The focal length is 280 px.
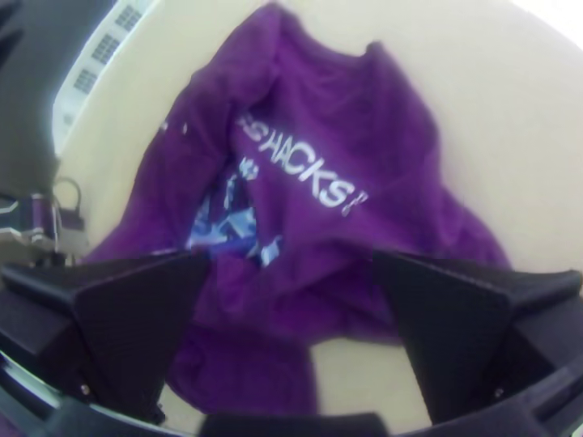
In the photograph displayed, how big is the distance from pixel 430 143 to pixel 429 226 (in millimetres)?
66

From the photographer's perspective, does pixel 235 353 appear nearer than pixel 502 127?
No

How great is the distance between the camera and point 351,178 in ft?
0.704

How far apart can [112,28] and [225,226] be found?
940mm

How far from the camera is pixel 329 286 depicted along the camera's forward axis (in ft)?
0.674

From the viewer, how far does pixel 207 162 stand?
0.265m

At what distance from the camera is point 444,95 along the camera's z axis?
20.8 cm

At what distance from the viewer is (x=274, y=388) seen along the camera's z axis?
0.794 ft

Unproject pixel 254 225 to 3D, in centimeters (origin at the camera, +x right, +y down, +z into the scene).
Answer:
(-3.2, 0.6, 23.8)

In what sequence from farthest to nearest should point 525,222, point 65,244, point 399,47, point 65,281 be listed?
point 65,244 > point 399,47 > point 525,222 > point 65,281

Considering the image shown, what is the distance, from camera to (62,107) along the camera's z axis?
664mm

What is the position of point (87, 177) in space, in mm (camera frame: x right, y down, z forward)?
(-399, -67, 434)

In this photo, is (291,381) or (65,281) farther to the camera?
(291,381)

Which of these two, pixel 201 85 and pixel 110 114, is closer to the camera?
pixel 201 85

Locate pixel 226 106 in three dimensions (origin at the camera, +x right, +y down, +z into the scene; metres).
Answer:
(-0.062, -0.104, 0.240)

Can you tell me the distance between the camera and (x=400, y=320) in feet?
0.295

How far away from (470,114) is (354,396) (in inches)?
10.94

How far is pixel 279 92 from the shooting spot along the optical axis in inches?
9.83

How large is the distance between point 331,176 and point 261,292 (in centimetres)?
10.3

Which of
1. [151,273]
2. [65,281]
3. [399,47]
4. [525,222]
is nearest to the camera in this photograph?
[65,281]

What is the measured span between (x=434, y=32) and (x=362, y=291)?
263 mm

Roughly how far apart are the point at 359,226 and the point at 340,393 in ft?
0.556

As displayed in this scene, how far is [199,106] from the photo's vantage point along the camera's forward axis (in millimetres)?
249
